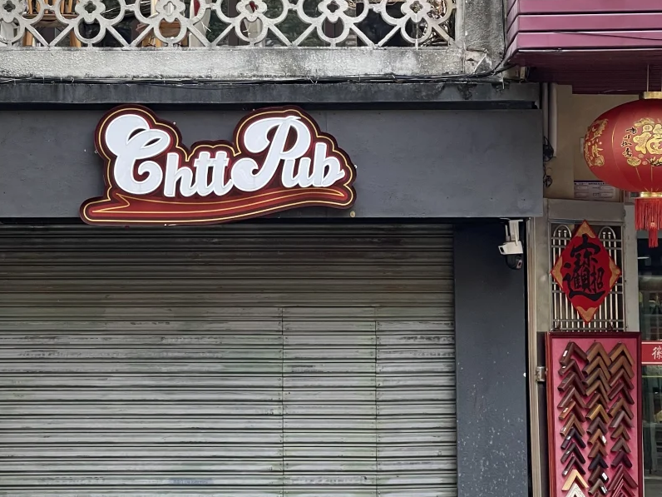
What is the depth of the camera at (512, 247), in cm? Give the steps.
Opposite edges: (512, 219), (512, 269)
Real size ≈ 27.7 cm
Size in pixels = 269 − 219 = 50 px
Focal length ≈ 2210 px
Distance = focal length × real size / size in pixels = 2210 × 27.7 / 50 = 1224.3 cm
